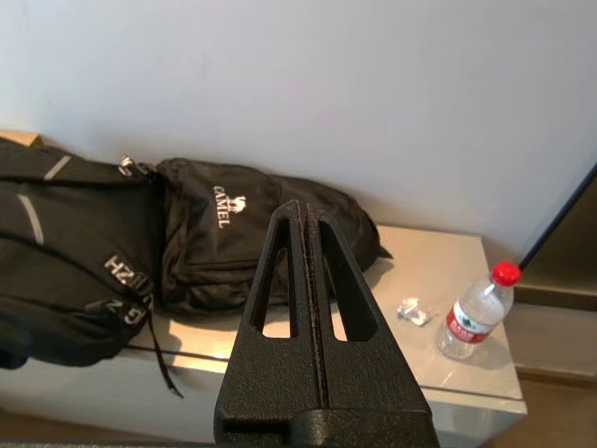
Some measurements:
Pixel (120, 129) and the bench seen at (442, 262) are 26.0 inches apart.
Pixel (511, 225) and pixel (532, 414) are 27.3 inches apart.
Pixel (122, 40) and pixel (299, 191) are 14.9 inches apart.
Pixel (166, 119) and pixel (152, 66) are 3.8 inches apart.
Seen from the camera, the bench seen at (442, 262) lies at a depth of 31.3 inches.
